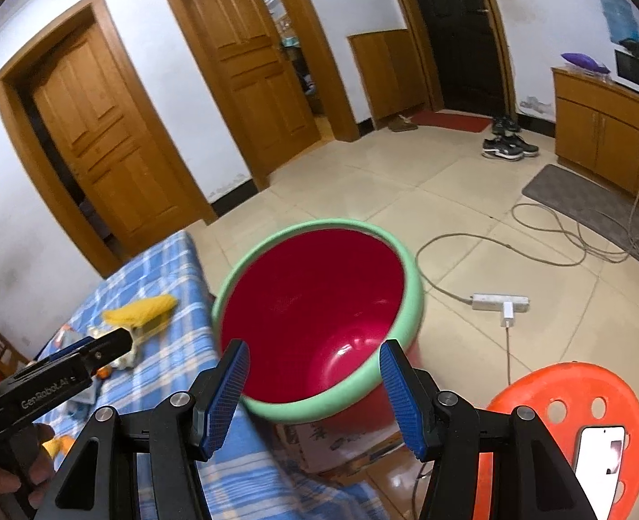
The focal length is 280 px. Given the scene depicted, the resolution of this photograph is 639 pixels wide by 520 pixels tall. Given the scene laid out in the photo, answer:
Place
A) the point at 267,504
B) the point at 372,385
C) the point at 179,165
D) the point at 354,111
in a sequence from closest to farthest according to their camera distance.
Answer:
1. the point at 267,504
2. the point at 372,385
3. the point at 179,165
4. the point at 354,111

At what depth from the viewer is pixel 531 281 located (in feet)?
2.377

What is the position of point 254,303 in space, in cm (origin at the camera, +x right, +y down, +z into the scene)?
(-8.9, 6.0, 36.9)

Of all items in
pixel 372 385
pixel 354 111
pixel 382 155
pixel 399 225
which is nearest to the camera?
pixel 372 385

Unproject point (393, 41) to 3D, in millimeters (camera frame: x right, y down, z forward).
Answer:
(646, -1916, 1798)

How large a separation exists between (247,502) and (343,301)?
0.336m

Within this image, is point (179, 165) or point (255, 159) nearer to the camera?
point (179, 165)

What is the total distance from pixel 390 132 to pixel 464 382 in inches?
80.38

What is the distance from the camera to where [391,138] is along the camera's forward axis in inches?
77.47

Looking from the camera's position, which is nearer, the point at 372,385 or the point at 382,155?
the point at 372,385

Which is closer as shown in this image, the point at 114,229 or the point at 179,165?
the point at 179,165

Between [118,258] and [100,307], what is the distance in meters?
2.069

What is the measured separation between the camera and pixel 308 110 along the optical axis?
7.556 ft

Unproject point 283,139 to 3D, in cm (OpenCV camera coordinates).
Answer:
(-30.3, -102.3, 219.0)

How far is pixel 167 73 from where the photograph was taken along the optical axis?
123.7 centimetres

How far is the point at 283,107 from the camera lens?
2.108 meters

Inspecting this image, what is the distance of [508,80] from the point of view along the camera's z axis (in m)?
1.415

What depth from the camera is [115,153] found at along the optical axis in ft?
4.947

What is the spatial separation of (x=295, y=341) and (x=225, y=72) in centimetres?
203.1

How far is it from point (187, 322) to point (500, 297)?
2.619 feet

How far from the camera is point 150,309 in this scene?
0.273 metres

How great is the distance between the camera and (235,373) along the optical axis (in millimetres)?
95

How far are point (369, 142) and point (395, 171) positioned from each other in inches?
25.10
